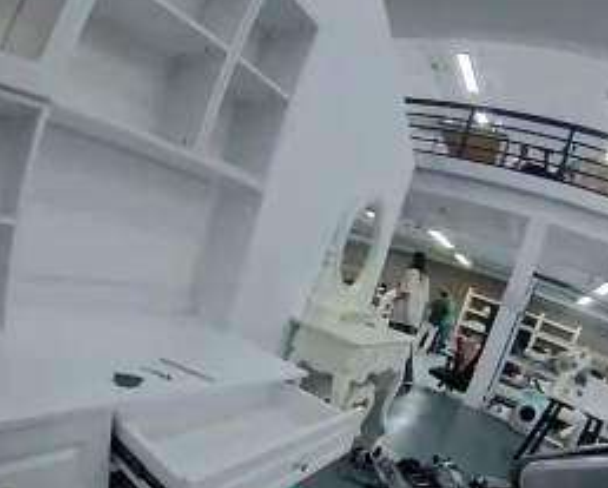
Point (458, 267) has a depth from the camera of 5.448 metres.
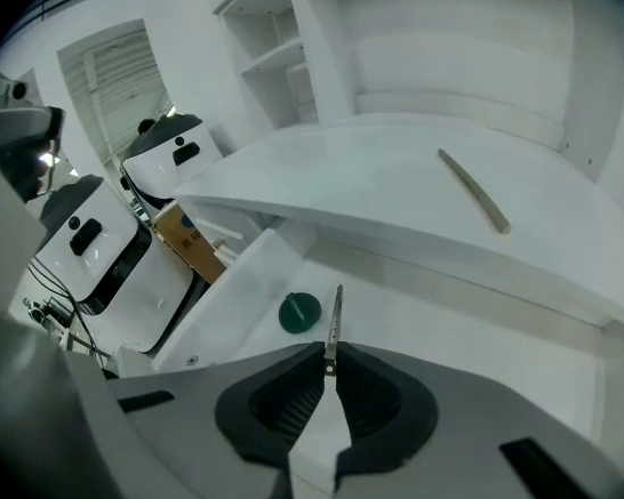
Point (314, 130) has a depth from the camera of 0.431 metres.
